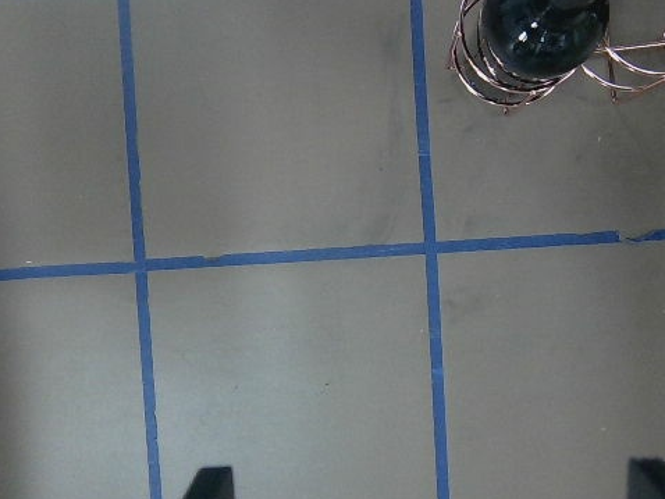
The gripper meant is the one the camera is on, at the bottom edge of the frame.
To grab the bottle at pixel (x=547, y=10), do I steer left or right?
=> right
If the end effector travels 400 mm straight along where it's pointed, does it stop short of the bottle at pixel (x=547, y=10)?
=> no
how much up/down does the arm need to go, in the gripper's own frame, to face the bottle at pixel (x=547, y=10) straight on
(in mm)
=> 161 up
